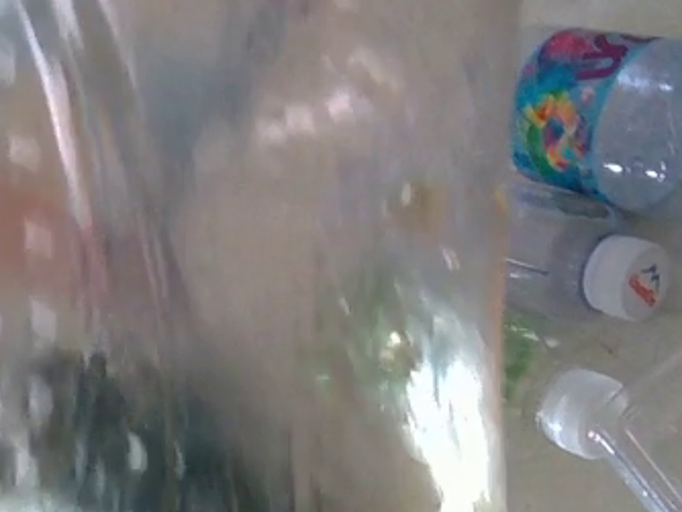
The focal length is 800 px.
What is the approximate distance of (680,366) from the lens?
1.098 ft

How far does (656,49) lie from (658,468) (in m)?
0.162

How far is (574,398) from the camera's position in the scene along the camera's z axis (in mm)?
315

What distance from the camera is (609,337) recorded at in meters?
0.362

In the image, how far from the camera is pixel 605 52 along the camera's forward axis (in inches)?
13.22

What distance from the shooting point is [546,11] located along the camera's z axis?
18.59 inches

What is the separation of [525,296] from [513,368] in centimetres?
4.7

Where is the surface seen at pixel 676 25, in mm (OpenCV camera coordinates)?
(159, -110, 405)

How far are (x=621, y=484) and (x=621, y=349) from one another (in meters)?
0.057

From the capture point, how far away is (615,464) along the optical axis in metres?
0.335

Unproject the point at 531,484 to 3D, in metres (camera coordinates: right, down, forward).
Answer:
(0.082, 0.099, 0.357)

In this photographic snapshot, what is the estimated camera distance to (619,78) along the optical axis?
32.5 centimetres

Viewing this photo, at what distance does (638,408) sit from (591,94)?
0.128 metres

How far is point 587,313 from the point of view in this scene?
0.344 metres

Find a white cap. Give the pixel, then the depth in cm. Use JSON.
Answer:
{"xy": [623, 272], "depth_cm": 32.3}
